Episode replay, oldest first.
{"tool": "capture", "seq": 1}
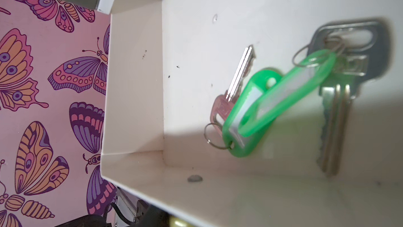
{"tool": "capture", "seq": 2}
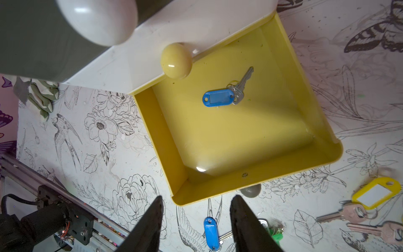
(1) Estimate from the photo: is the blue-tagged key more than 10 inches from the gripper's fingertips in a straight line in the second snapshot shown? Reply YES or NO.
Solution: NO.
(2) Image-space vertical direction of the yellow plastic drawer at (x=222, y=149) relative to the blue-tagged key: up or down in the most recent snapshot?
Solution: Down.
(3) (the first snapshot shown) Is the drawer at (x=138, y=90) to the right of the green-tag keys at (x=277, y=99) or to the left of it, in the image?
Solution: Left.
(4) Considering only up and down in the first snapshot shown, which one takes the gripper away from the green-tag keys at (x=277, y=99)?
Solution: Down.
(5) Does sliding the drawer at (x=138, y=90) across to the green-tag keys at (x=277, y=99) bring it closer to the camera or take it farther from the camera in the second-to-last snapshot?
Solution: Closer.
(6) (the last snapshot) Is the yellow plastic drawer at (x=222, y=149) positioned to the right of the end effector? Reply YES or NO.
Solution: YES.
